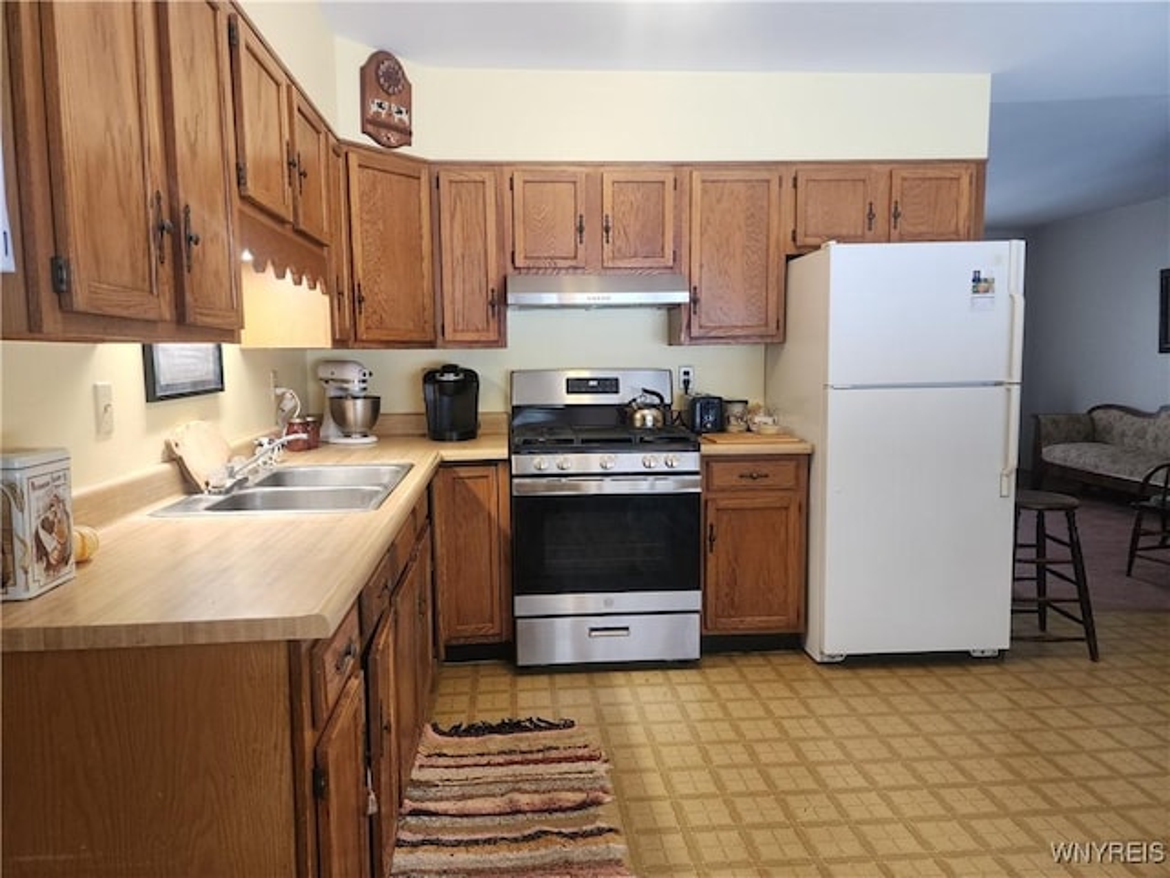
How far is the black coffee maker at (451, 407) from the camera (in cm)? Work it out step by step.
Endpoints: (450, 363), (450, 441)
Physical span ≈ 33.5 cm
Span in the image = 441 - 363 = 78 px
Focal length ≈ 750 px
Depth = focal length · physical span / span in the image = 750 · 33.5 / 78 = 322.1 cm
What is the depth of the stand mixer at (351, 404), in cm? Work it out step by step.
Endpoints: (346, 359), (346, 443)
Physical span ≈ 36.1 cm
Span in the image = 443 - 359 = 84 px
Depth = focal length · physical span / span in the image = 750 · 36.1 / 84 = 322.3 cm
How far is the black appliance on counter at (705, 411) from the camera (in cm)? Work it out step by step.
Endpoints: (683, 413), (725, 413)
Physical span ≈ 19.1 cm
Span in the image = 725 - 683 = 42 px
Depth = focal length · physical span / span in the image = 750 · 19.1 / 42 = 341.1 cm
